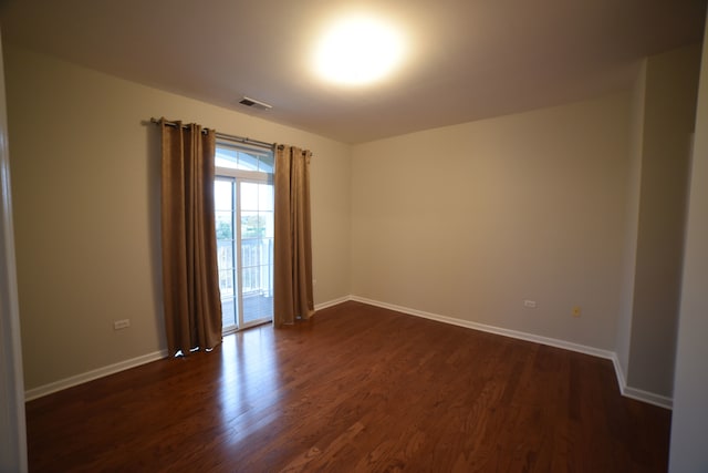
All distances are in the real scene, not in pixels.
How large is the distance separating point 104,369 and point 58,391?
1.01 ft

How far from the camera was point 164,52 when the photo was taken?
7.18 feet

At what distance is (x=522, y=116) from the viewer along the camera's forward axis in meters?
3.36

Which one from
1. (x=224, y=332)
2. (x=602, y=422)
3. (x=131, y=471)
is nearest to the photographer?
(x=131, y=471)

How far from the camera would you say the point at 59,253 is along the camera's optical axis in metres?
2.37

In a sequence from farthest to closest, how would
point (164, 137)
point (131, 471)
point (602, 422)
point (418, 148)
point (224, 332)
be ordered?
point (418, 148) > point (224, 332) > point (164, 137) > point (602, 422) > point (131, 471)

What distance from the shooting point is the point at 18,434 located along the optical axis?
0.72 metres

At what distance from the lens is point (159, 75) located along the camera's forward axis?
2551 mm

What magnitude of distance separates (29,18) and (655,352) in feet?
16.2

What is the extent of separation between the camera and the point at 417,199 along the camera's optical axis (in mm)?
4281

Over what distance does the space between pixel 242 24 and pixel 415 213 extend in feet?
10.2

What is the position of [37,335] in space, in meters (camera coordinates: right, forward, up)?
(-2.50, 2.29, -0.78)

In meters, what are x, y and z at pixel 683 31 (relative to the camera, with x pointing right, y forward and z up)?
(2.15, 1.90, 1.34)

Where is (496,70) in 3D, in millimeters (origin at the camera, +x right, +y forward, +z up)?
(1173, 2398, 1369)

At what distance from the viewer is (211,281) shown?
319 centimetres

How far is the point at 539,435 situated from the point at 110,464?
8.75 feet

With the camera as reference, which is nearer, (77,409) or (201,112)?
(77,409)

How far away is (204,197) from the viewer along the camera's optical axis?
3.09m

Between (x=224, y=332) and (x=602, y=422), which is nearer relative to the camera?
(x=602, y=422)

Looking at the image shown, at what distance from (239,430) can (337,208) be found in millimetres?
3410

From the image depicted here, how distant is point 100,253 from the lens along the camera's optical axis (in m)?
2.57

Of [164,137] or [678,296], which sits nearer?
[678,296]

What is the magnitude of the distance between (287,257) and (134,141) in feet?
6.69
